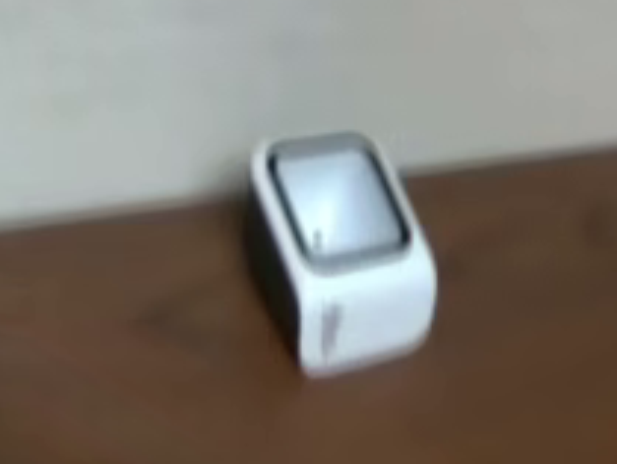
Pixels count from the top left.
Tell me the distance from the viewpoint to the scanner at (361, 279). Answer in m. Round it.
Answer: Around 0.54 metres.
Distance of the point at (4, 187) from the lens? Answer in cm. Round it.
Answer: Around 62 centimetres.
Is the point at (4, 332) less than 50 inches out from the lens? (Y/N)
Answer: Y.
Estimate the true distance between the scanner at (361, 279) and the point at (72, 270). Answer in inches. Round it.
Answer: Around 7 inches.
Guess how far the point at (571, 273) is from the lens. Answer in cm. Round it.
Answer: Around 67 centimetres.
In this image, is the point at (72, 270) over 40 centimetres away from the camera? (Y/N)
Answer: Y.
